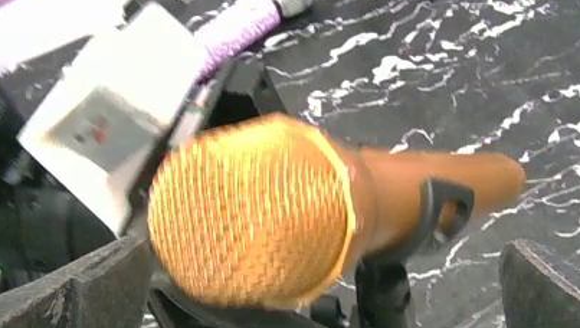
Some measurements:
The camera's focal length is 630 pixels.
Question: Tell me: the spot at (203, 314) or the spot at (115, 289), which is nearer the camera?
Answer: Closer: the spot at (115, 289)

Question: Depth-wise, the spot at (301, 88) or the spot at (72, 25): which comes first?
Answer: Pretty sure it's the spot at (301, 88).

Question: depth check: the spot at (210, 279) vs the spot at (344, 30), which is farther
Answer: The spot at (344, 30) is deeper.

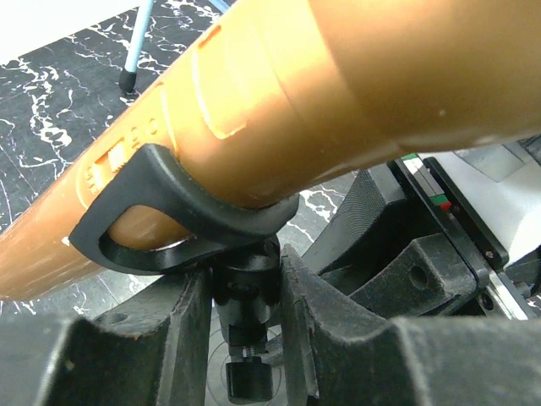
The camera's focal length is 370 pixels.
Question: Tell me: the spot at (202, 329) or the spot at (11, 37), which is nearer the camera?
Answer: Closer: the spot at (202, 329)

Question: Depth-wise, the spot at (58, 282) or the spot at (382, 131): which comes first?
Answer: Pretty sure it's the spot at (382, 131).

Question: depth check: the spot at (119, 295) vs the spot at (258, 304), which is farther
Answer: The spot at (119, 295) is deeper.

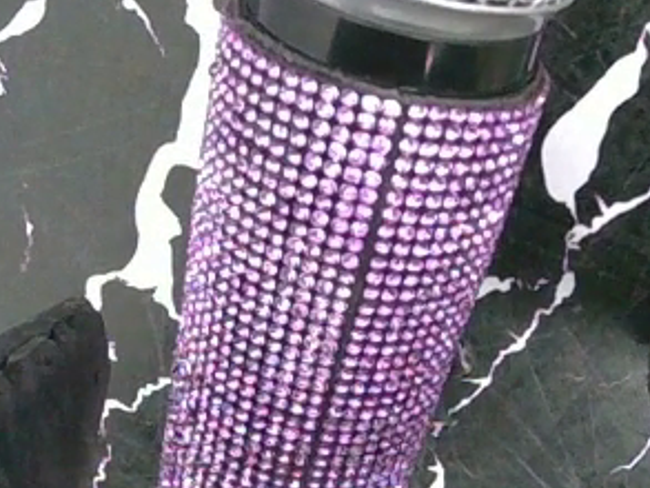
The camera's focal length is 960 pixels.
Question: Tell me: the spot at (198, 389) or the spot at (604, 407), which is nearer the camera?
Answer: Closer: the spot at (198, 389)

Question: Depth-wise, the spot at (551, 413) or the spot at (373, 313): which comes first?
Answer: Pretty sure it's the spot at (373, 313).

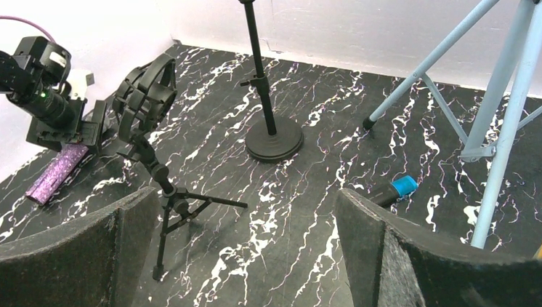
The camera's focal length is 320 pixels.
Question: Tell me: the spot at (528, 62) or the spot at (226, 254), which is nearer the camera?
Answer: Closer: the spot at (528, 62)

Question: Depth-wise, the spot at (468, 252) or the spot at (397, 64): which comes first?
Answer: Pretty sure it's the spot at (468, 252).

